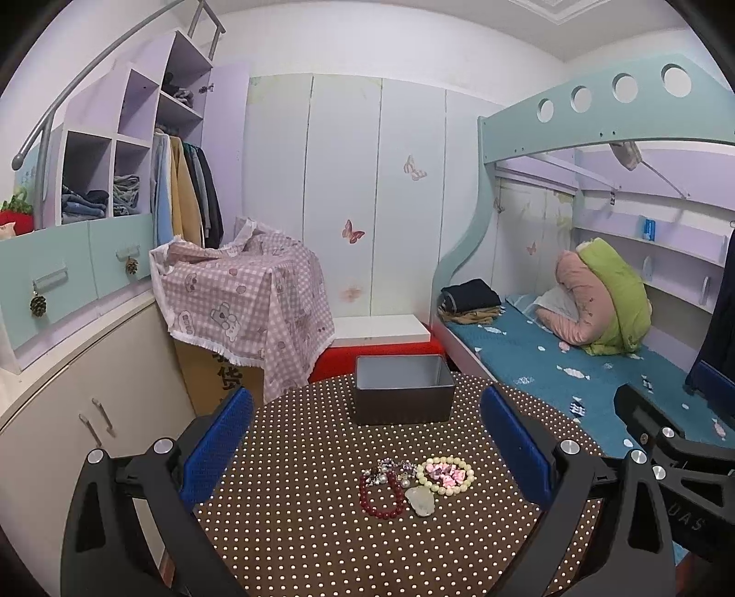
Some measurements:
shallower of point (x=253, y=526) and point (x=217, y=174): Point (x=253, y=526)
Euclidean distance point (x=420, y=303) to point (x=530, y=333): 0.7 metres
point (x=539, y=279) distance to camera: 1.8 metres
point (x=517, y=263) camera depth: 1.8 metres
